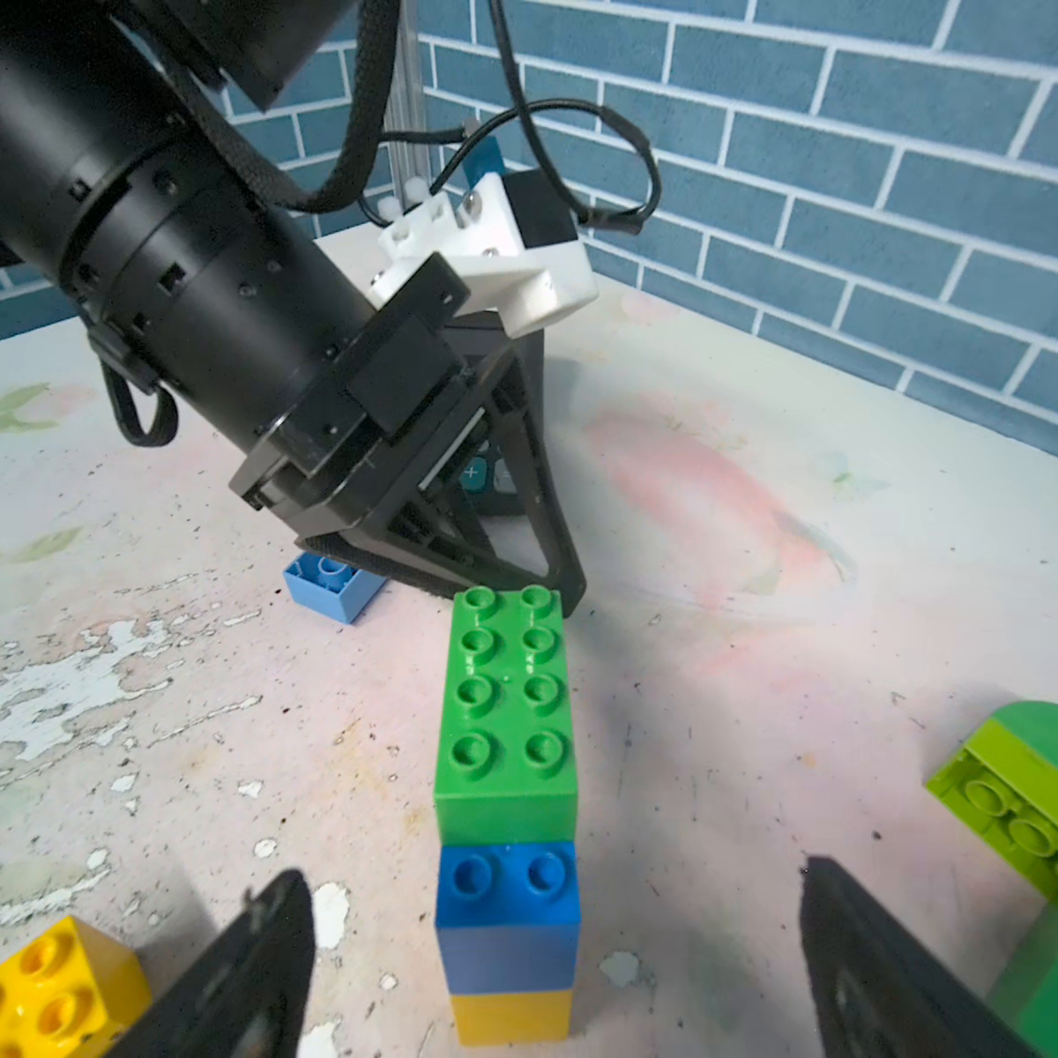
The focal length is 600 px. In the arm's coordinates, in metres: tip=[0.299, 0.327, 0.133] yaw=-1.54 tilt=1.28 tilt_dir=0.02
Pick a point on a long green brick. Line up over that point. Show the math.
Long green brick: pixel (505, 717)
Going straight down, the gripper lands at: (539, 961)
Offset right in the picture ~ -0.008 m
Offset up in the picture ~ 0.039 m
Picture right, in the arm's axes = (cos(yaw), sin(yaw)) = (cos(-1.54), sin(-1.54)) = (0.031, -1.000)
Picture up, in the arm's axes = (-sin(yaw), cos(yaw)) = (1.000, 0.031)
Move = offset right * picture right + offset up * picture up = -0.008 * (0.031, -1.000) + 0.039 * (1.000, 0.031) = (0.039, 0.009) m
Target = tip + move = (0.299, 0.327) + (0.039, 0.009) = (0.338, 0.336) m
Distance to move = sqrt(0.039**2 + 0.009**2) = 0.040 m
Lined up before the move (within 0.02 m)? 0.040 >= 0.02, so no
